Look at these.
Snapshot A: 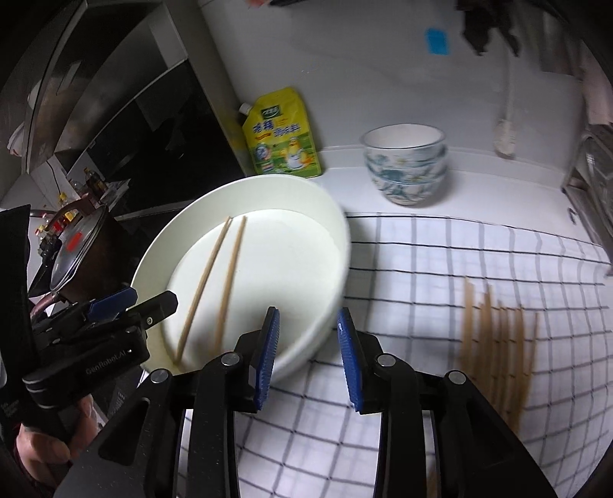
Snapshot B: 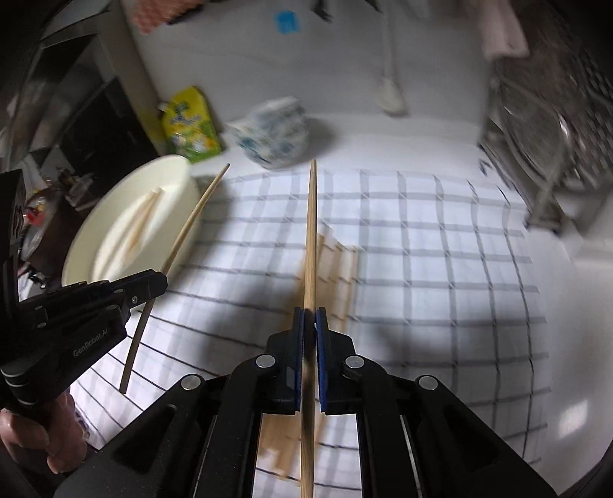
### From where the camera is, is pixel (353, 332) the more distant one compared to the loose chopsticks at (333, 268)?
no

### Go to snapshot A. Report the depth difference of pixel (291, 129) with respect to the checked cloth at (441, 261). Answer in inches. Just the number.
4.6

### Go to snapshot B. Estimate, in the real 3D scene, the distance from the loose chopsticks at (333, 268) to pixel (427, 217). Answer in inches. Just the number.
5.1

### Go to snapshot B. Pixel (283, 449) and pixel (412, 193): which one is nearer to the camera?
pixel (283, 449)

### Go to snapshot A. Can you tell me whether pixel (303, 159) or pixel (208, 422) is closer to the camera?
pixel (208, 422)

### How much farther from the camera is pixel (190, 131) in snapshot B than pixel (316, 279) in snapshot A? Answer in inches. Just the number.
5.9

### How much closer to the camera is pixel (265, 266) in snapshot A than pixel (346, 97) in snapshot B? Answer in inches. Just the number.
2.1

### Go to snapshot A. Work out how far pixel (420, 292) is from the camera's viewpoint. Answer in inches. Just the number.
9.4

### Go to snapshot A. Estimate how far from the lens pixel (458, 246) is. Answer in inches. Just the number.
9.9

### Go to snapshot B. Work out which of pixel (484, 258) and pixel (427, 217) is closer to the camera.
pixel (484, 258)

